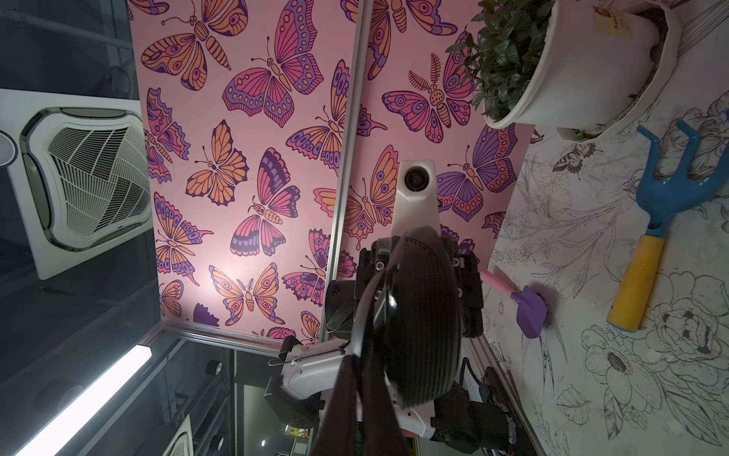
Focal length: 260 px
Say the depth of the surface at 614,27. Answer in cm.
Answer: about 30.0 centimeters
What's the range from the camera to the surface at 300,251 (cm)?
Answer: about 74.8 centimeters
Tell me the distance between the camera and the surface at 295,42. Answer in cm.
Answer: about 57.6 centimeters
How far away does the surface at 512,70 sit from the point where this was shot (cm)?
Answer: about 34.2 centimeters
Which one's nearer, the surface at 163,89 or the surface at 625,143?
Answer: the surface at 625,143
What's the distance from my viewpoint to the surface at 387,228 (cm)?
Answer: about 70.1 centimeters
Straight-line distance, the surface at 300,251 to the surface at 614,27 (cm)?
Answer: about 71.2 centimeters
